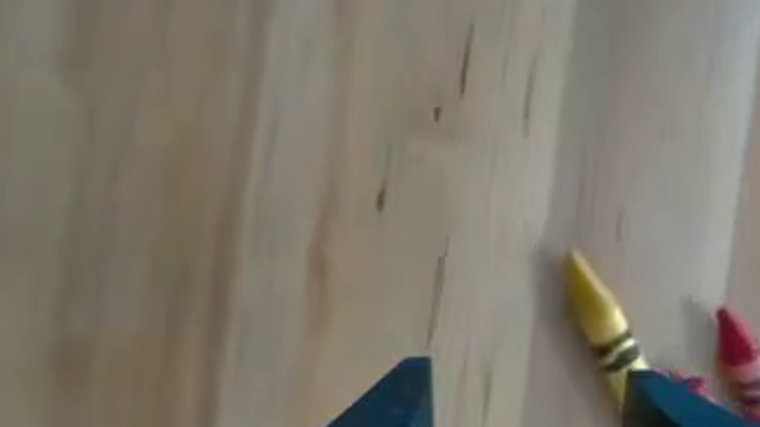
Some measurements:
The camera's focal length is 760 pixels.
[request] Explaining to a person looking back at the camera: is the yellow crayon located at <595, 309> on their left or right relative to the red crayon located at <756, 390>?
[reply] right
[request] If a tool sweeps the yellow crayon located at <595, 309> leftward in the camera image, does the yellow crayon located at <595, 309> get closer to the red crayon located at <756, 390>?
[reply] no
